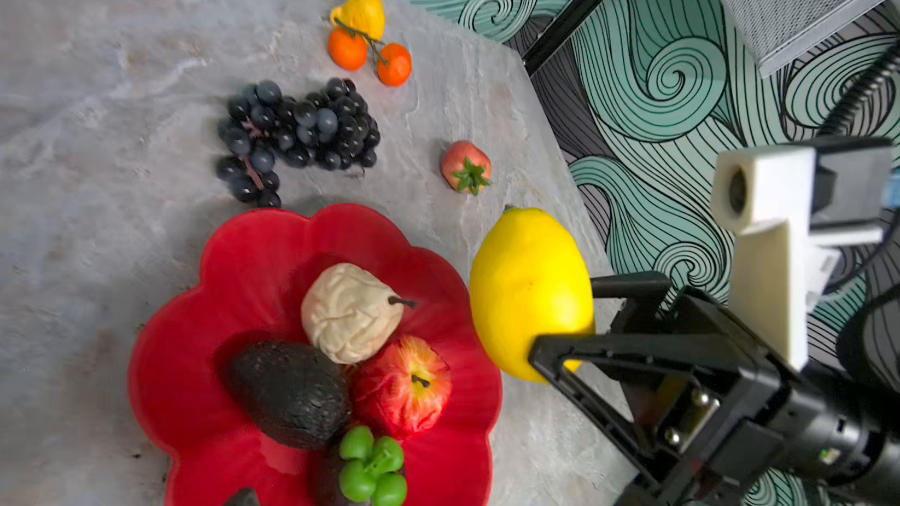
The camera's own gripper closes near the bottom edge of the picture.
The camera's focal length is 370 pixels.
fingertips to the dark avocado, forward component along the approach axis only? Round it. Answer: 4 in.
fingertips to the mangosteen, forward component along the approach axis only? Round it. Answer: 3 in.
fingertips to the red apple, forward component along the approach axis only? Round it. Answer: 5 in.
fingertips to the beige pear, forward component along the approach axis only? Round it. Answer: 6 in.
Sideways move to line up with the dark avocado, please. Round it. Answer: 4 in left.
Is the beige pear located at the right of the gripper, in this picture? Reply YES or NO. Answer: NO.
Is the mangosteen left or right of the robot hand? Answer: Left.
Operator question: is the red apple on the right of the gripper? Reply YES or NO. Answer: NO.
